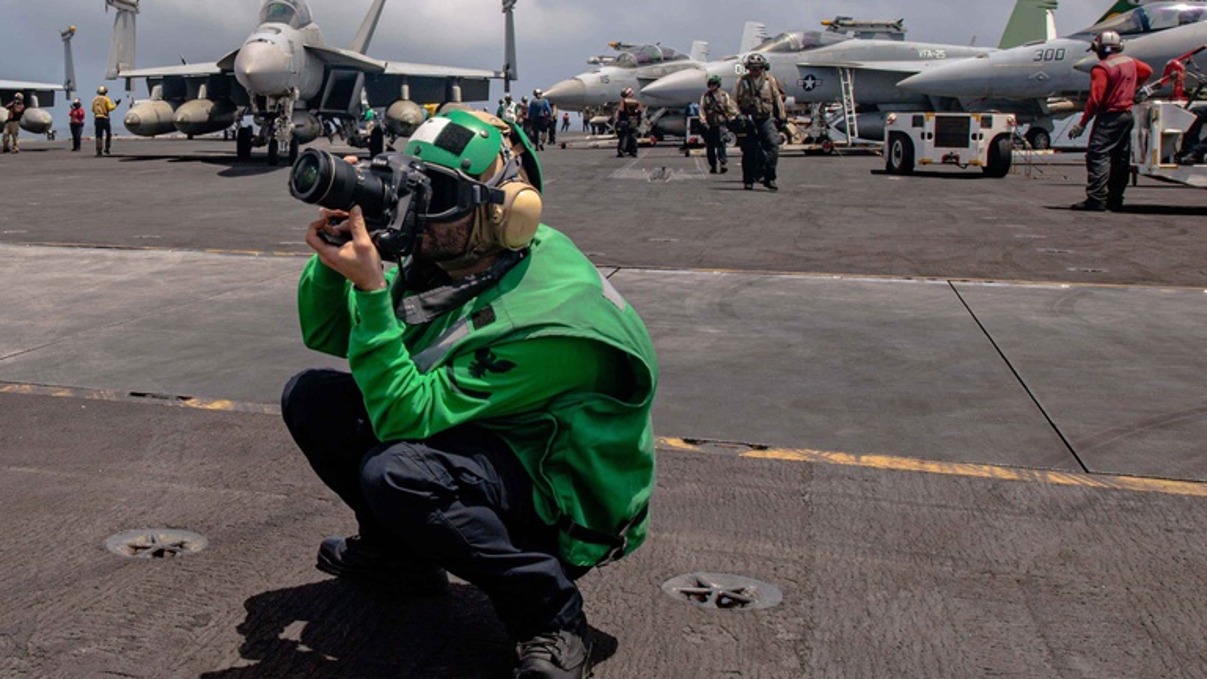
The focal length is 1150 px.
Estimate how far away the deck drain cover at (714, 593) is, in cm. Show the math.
Endpoints: (662, 585), (782, 597)
True size ≈ 32.1 cm
Size in the image = √((782 - 662)² + (597 - 585)²) = 121 px
Depth = focal length · true size / size in the image = 1150 · 32.1 / 121 = 305.1 cm
